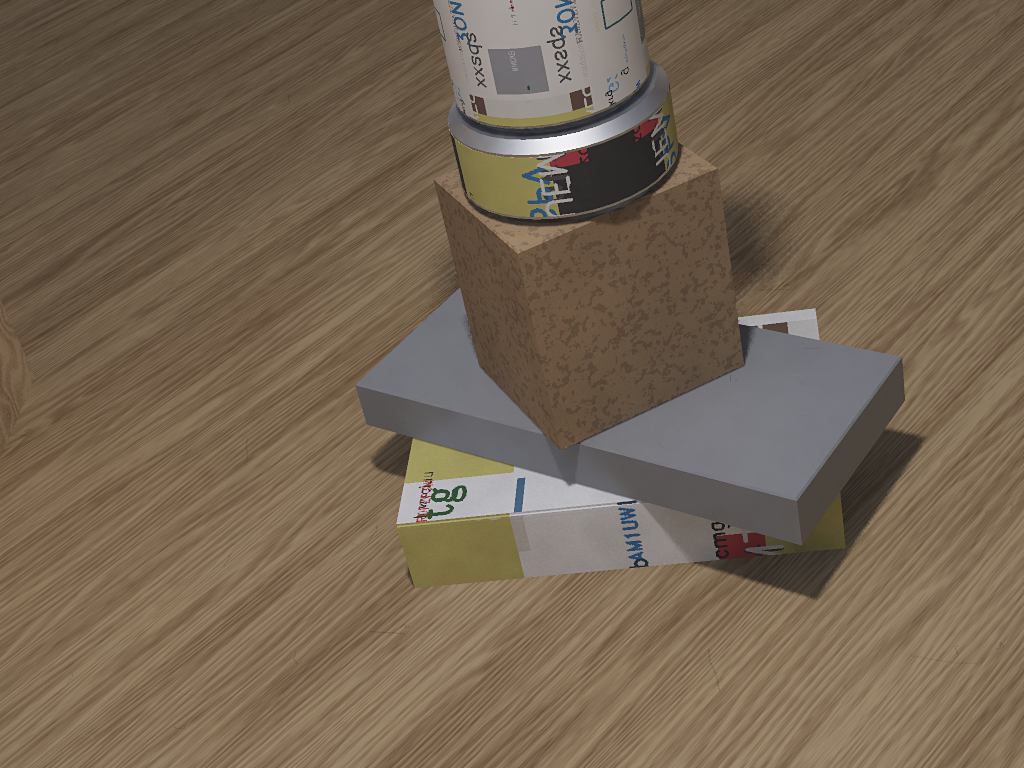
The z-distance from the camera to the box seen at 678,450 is 645 millimetres.
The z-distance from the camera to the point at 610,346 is 645 millimetres.
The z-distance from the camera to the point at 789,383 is 666 millimetres.
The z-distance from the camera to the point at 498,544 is 680 millimetres.
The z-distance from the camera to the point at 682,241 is 637 millimetres.
